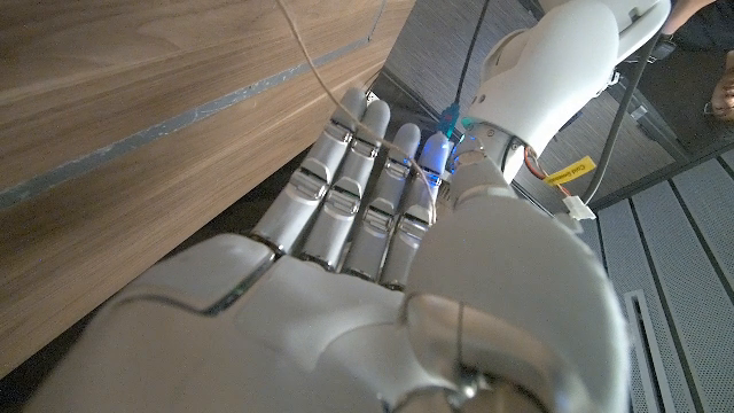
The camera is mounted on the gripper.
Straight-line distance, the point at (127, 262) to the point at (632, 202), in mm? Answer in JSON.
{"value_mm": 2439}
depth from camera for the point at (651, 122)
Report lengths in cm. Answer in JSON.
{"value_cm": 149.0}
